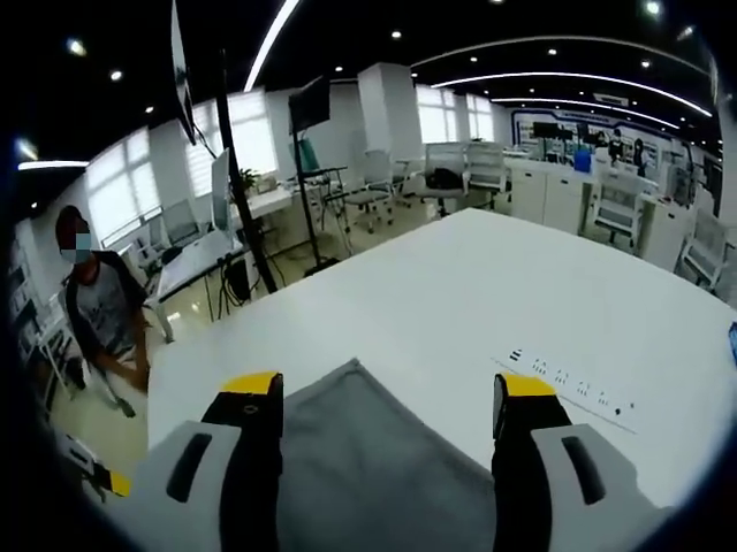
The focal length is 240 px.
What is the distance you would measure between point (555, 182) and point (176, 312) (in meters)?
4.25

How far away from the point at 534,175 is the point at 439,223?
1.90m

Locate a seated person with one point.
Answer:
(104,305)

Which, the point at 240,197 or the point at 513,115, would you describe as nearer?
the point at 240,197

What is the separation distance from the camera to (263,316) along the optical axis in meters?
0.48

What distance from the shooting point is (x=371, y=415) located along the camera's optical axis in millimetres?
276

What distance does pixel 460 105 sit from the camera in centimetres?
505.5

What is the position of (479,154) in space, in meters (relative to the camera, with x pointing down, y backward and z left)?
(-1.298, -2.358, -1.093)

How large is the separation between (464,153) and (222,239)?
8.622 feet

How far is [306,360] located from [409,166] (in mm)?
3474

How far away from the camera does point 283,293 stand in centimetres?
54.9

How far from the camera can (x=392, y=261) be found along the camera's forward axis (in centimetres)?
62.9

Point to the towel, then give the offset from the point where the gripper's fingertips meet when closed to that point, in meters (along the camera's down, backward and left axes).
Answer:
(374, 472), offset (0.172, -0.076, 0.019)

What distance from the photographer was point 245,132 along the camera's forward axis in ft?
10.53

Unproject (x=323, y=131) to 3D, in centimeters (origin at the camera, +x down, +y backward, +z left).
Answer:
(-256.9, -389.7, 109.2)

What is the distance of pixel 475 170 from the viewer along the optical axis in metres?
2.45

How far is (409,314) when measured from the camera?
0.44 m

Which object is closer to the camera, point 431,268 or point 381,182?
point 431,268

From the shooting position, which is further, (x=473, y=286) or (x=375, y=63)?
(x=375, y=63)

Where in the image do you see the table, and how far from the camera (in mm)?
(461,286), 495 mm
